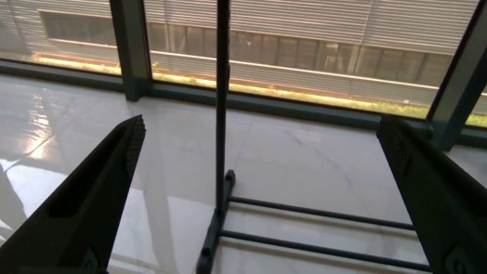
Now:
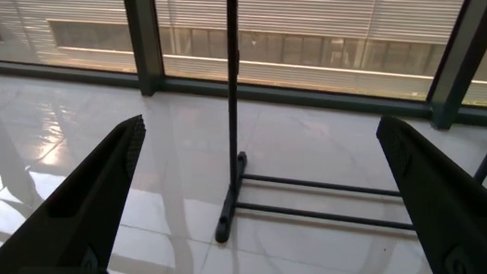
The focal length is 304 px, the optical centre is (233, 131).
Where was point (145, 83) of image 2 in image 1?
[130, 87]
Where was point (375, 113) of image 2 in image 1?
[372, 130]
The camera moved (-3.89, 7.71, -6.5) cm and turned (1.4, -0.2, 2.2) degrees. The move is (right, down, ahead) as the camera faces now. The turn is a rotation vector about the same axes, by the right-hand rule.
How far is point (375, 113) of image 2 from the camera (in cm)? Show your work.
Same point in image 1: (372, 130)
Lens distortion: small
With the camera's turn undone = (372, 130) rotated by (-1.4, 0.2, -2.2) degrees = (373, 132)
Shift in y = 132 - 113 = 19 px
Pixels from centre = 132 - 131 = 1 px
Depth = (focal length * move down - pixels from centre * move ahead) / shift = (304 * 7.71 - 1 * (-6.5)) / 19 = (2343.84 - (-6.5)) / 19 = 2350.34 / 19 = 123.7 cm
